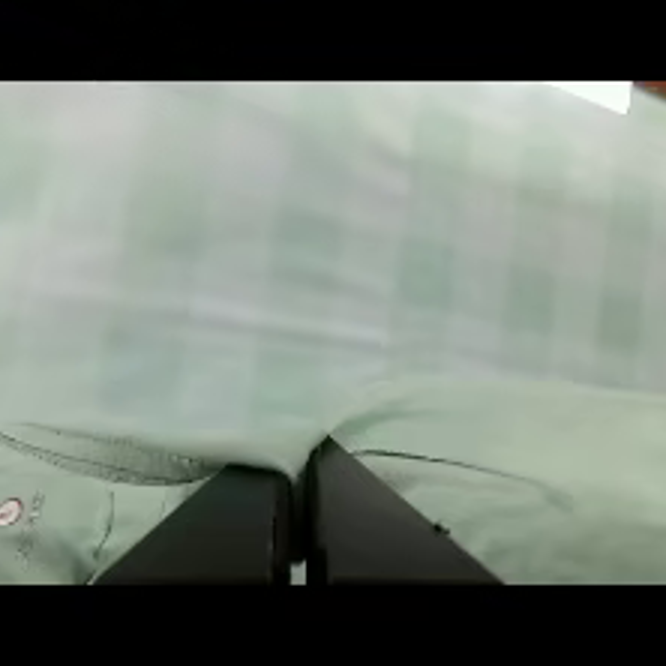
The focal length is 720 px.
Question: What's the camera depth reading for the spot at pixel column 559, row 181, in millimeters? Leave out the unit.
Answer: 466

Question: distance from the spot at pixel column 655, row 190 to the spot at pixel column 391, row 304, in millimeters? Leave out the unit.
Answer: 227

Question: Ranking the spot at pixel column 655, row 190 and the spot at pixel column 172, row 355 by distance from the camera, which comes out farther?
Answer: spot at pixel column 655, row 190

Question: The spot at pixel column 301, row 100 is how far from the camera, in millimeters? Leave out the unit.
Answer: 386

